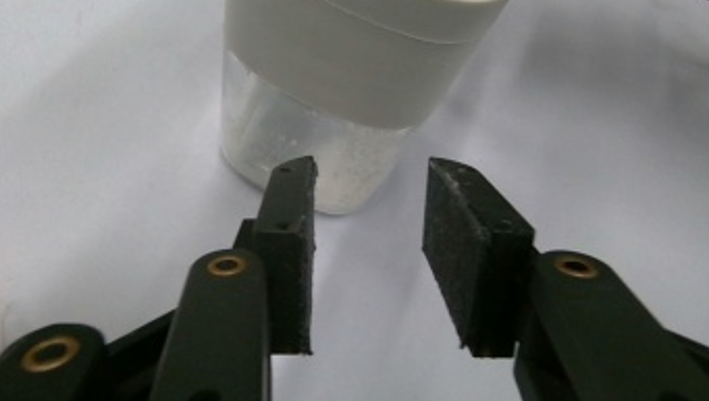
the canister at column 375, row 23 distance from viewpoint: 0.10 metres.
pixel column 206, row 375 depth value: 0.05 metres.
nearer of pixel column 537, row 339 and pixel column 404, row 348: Pixel column 537, row 339.
viewer distance to pixel column 40, row 293: 0.15 metres.
pixel column 387, row 77 z distance from camera: 0.12 metres.
camera-to-pixel column 620, row 42 distance: 0.30 metres.
